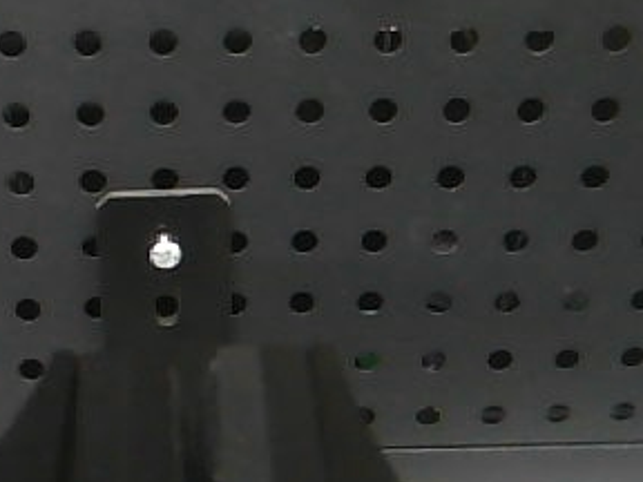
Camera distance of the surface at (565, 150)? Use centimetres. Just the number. 25.0
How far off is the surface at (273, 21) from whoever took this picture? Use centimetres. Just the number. 22.7
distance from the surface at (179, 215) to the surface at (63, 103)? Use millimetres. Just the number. 36
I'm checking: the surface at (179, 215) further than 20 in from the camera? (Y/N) N.
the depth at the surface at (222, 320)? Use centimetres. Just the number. 25.6
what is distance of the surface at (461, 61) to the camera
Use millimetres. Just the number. 237
